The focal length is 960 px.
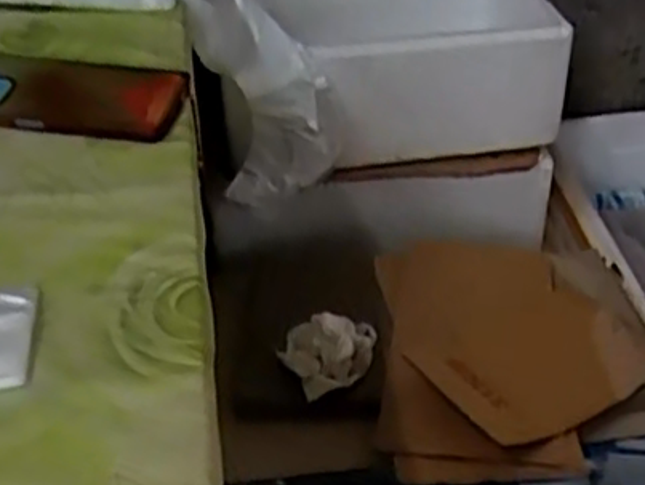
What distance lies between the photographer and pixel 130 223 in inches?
21.77

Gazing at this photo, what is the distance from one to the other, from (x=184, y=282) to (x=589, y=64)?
1.054 m

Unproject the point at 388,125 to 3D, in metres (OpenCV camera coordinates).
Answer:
(0.071, -0.126, 1.018)

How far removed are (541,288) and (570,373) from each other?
12.3 centimetres

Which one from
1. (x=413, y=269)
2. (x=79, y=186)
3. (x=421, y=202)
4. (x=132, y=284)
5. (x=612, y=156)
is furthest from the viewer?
(x=612, y=156)

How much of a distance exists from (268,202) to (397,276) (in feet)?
0.528

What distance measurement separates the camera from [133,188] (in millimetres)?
580

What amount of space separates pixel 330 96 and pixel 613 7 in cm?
65.3

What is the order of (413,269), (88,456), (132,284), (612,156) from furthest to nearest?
1. (612,156)
2. (413,269)
3. (132,284)
4. (88,456)

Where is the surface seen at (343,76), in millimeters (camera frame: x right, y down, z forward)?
(21, -167, 954)

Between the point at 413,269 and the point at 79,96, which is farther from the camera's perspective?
the point at 413,269

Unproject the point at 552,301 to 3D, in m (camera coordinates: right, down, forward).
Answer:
(0.232, 0.059, 0.948)

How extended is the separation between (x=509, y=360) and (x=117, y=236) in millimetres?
440

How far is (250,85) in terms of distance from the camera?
36.76 inches

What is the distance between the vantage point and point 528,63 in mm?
1021

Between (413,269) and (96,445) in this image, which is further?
(413,269)

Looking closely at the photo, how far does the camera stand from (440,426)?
2.693 feet

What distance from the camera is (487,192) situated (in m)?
1.101

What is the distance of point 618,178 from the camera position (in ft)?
4.807

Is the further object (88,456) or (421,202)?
(421,202)

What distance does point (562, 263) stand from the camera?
42.16 inches

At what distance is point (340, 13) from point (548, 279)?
40.5 centimetres

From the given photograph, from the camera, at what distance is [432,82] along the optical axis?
1004 mm
